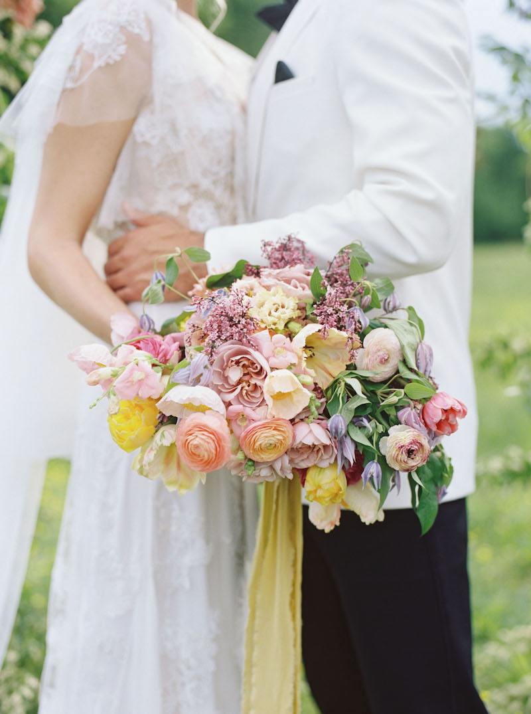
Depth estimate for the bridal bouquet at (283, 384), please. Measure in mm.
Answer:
994 mm
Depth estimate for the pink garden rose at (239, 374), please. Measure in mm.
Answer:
1012 mm
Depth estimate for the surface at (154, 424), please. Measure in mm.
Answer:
1052 mm
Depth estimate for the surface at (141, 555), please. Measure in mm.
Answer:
1295 mm
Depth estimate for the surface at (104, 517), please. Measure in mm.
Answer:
1313 mm
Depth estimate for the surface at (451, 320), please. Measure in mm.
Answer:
1318 mm
